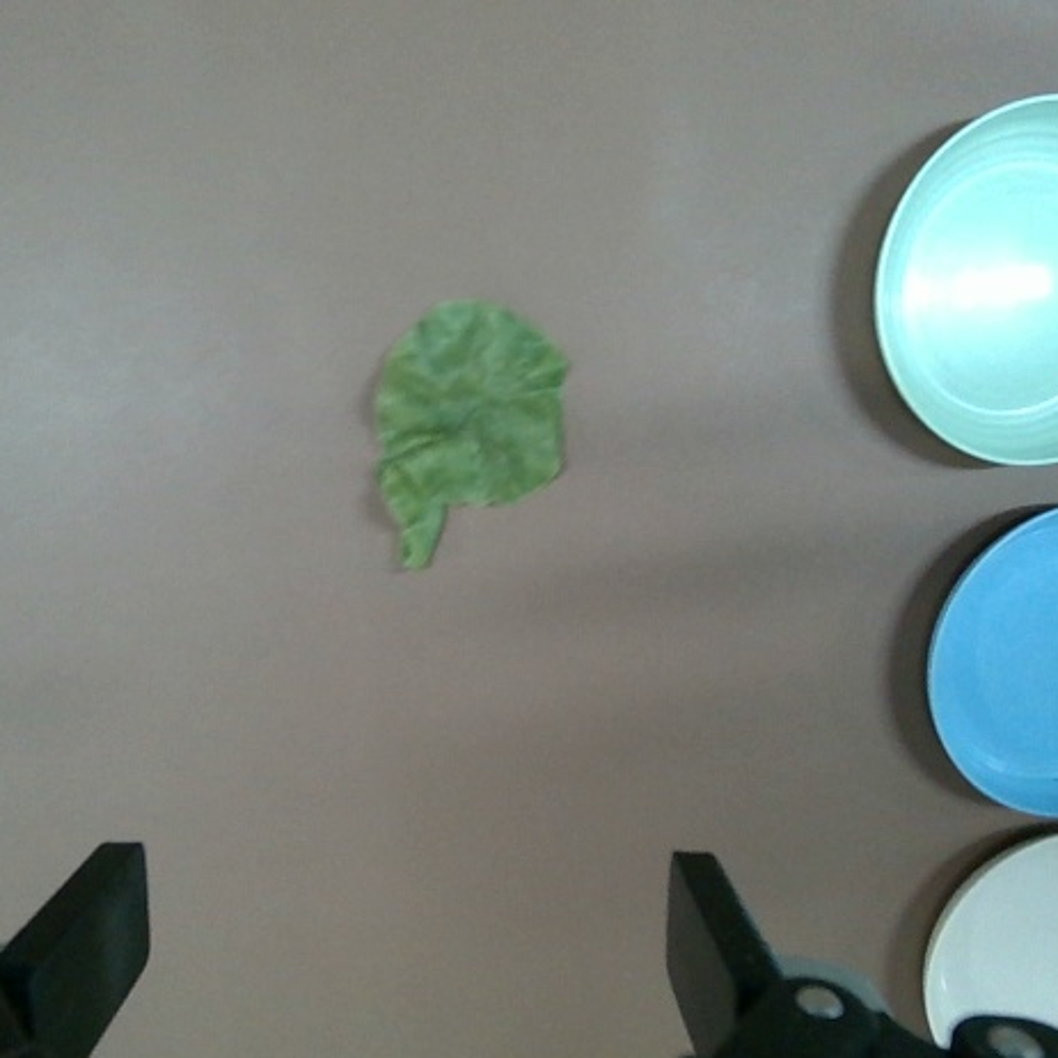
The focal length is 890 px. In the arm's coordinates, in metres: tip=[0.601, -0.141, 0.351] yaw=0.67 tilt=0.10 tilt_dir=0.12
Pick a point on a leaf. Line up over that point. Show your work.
Leaf: at (470, 433)
Where the gripper would land: (397, 585)
Error right in the picture ≈ 0.043 m
Error up in the picture ≈ 0.085 m
Picture right, in the arm's axes = (cos(yaw), sin(yaw)) = (cos(0.67), sin(0.67)) = (0.784, 0.621)
Picture up, in the arm's axes = (-sin(yaw), cos(yaw)) = (-0.621, 0.784)
Move = error right × picture right + error up × picture up = 0.043 × (0.784, 0.621) + 0.085 × (-0.621, 0.784) = (-0.019, 0.093) m
Goal = tip + move = (0.601, -0.141) + (-0.019, 0.093) = (0.582, -0.048) m
Distance to move = √((-0.019)² + 0.093²) = 0.095 m
Lined up before the move (within 0.02 m)? 0.095 ≥ 0.02, so no
